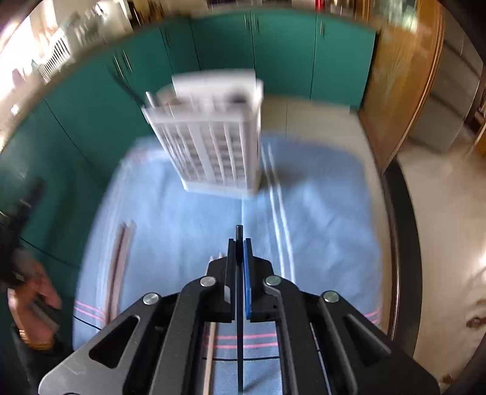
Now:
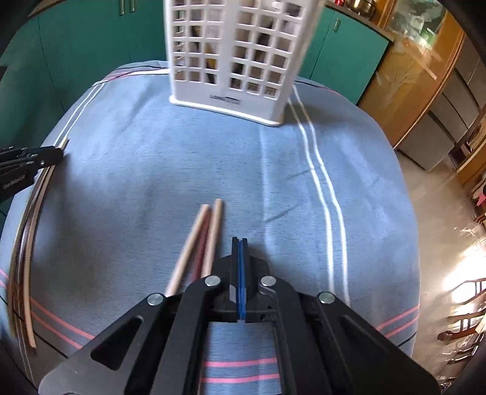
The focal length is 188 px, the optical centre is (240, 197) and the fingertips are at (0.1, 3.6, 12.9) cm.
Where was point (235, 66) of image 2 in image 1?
[214, 166]
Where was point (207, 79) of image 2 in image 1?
[200, 175]
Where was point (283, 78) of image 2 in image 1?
[245, 168]
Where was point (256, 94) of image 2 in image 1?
[233, 180]
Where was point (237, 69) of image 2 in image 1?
[215, 168]
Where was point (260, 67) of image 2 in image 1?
[229, 165]
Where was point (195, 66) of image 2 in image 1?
[190, 167]
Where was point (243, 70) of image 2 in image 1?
[219, 168]
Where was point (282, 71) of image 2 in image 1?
[243, 165]
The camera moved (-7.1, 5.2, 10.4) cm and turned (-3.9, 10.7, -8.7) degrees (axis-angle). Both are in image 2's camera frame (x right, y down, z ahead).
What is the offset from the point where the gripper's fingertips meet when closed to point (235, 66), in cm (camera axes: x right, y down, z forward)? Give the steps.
In image 1: (214, 166)
Lens distortion: too large to triangulate
Depth by eye ≈ 14.3 cm
Right of the camera ≈ -0.4 cm
Down from the camera ≈ -12.1 cm
From the fingertips = (right, down, depth) − fingertips = (-0.4, -12.1, 14.3) − (0.1, 3.6, 12.9) = (-0.5, -15.7, 1.4) cm
Between the fingers? no
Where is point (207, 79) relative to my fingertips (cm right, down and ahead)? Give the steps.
In image 1: (200, 175)
Lens distortion: too large to triangulate
Depth by eye ≈ 15.9 cm
Right of the camera ≈ -3.3 cm
Down from the camera ≈ -11.8 cm
From the fingertips = (right, down, depth) − fingertips = (-3.3, -11.8, 15.9) − (0.1, 3.6, 12.9) = (-3.4, -15.4, 3.0) cm
Between the fingers? no
